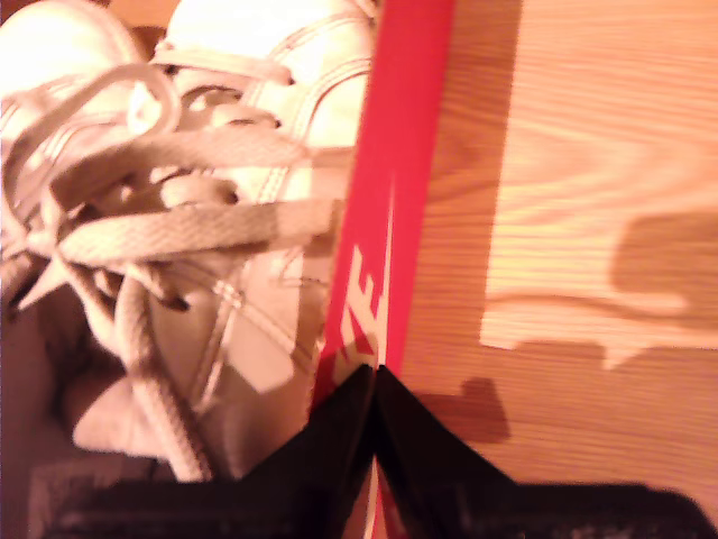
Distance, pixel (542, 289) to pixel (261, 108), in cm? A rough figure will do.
12 cm
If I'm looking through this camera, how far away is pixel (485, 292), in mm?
182 mm
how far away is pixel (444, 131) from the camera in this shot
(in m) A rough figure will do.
0.20 m
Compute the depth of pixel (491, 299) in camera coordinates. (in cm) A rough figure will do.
18 cm
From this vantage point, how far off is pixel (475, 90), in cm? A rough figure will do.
20 cm
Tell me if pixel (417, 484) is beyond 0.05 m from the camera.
Yes
